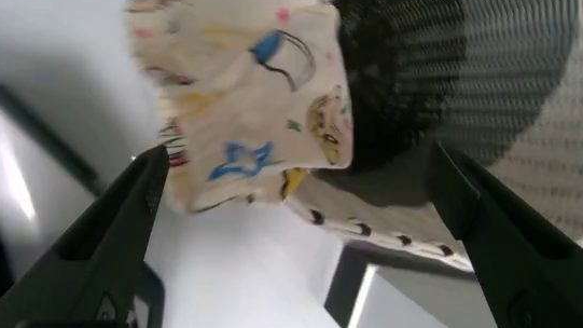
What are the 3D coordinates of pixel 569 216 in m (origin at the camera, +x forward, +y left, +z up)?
(0.324, -0.251, -0.047)

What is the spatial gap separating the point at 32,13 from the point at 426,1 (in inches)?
23.03

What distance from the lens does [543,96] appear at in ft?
1.530

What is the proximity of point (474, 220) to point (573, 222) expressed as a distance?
0.615ft

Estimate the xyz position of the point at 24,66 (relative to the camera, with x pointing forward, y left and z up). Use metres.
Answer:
(0.470, 0.385, 0.141)

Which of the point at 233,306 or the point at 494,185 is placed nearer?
the point at 494,185

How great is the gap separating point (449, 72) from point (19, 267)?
64.5cm

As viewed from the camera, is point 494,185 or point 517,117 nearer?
point 494,185

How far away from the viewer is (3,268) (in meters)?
0.311

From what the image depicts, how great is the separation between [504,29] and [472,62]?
0.063 metres

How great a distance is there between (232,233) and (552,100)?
1.628ft

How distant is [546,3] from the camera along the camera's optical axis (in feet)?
1.519

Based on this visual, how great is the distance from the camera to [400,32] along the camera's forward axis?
2.022 ft

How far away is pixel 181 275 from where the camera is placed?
599mm

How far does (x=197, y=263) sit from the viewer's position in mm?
588

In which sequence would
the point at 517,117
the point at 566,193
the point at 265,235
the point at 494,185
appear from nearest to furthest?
1. the point at 494,185
2. the point at 566,193
3. the point at 517,117
4. the point at 265,235

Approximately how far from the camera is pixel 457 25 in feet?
1.843

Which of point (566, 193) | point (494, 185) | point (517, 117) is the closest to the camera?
point (494, 185)

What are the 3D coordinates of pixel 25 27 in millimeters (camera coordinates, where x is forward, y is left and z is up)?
(463, 378, 194)

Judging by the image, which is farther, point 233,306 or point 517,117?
point 233,306

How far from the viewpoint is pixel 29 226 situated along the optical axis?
0.999 feet

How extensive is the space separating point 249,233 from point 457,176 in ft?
1.458

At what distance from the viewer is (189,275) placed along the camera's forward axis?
598mm
